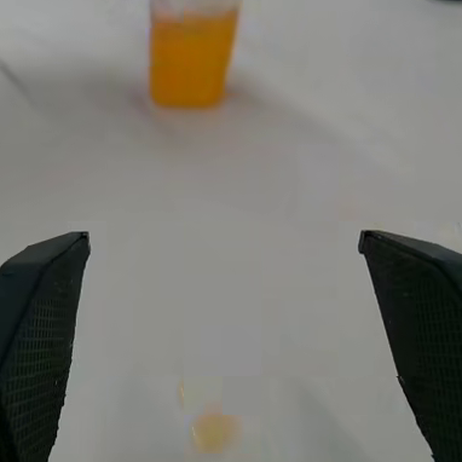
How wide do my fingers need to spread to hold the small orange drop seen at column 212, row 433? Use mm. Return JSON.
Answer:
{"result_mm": 18}
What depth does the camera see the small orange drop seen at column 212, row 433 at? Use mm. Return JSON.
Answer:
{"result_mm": 183}
